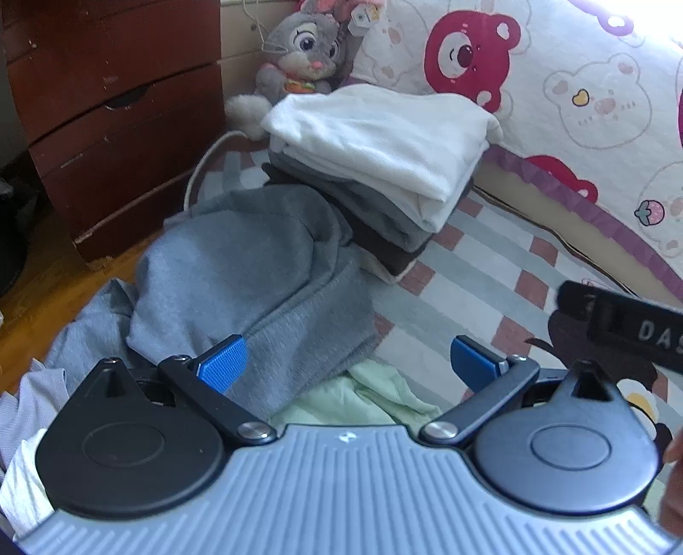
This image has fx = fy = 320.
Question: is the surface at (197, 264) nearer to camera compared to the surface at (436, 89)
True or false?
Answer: true

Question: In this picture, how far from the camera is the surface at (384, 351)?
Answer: 429 millimeters.

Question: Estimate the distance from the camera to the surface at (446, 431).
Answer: Looks like 61 millimeters.

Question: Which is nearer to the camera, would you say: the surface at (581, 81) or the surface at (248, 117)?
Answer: I'd say the surface at (581, 81).

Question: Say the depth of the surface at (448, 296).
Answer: Close to 501 millimeters.

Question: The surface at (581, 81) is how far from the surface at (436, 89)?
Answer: It's about 335 millimeters.

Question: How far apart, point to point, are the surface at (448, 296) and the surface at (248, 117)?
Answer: Just about 543 millimeters.

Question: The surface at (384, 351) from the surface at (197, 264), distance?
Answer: About 275 millimeters.

